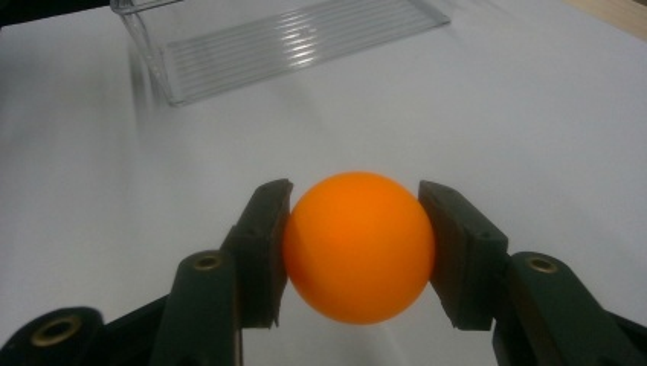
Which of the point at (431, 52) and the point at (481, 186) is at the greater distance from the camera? That would be the point at (431, 52).
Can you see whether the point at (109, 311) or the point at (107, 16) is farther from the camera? The point at (107, 16) is the more distant one.
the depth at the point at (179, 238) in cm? Roughly 18.5 centimeters from the viewpoint.
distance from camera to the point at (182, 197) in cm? The depth is 20.1 centimeters.
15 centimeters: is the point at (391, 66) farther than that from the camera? yes
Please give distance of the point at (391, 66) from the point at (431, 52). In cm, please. My estimate is 3.8 centimeters.
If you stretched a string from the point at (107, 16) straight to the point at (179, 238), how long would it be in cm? About 29.7 centimeters, straight-line.
